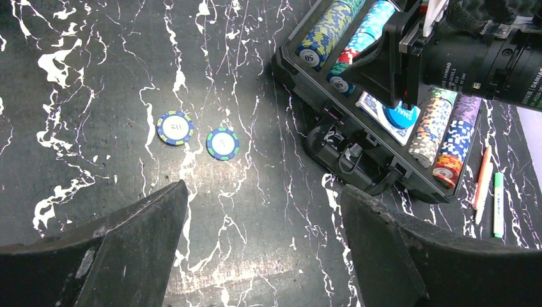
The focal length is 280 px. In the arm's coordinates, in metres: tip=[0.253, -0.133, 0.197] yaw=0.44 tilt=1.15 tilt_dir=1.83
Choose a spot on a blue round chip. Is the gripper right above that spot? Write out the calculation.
Blue round chip: pixel (222, 140)
Spot straight below the gripper: (201, 206)
Offset right in the image ≈ 0.021 m
Offset up in the image ≈ 0.080 m
Image right, in the arm's axes = (cos(yaw), sin(yaw)) = (cos(0.44), sin(0.44)) = (0.905, 0.426)
Image up, in the arm's axes = (-sin(yaw), cos(yaw)) = (-0.426, 0.905)
Move = offset right × image right + offset up × image up = 0.021 × (0.905, 0.426) + 0.080 × (-0.426, 0.905) = (-0.015, 0.081) m
Target = tip + move = (0.253, -0.133) + (-0.015, 0.081) = (0.238, -0.052) m
Distance to move = √((-0.015)² + 0.081²) = 0.082 m
Lined up (within 0.02 m)? 0.082 ≥ 0.02, so no
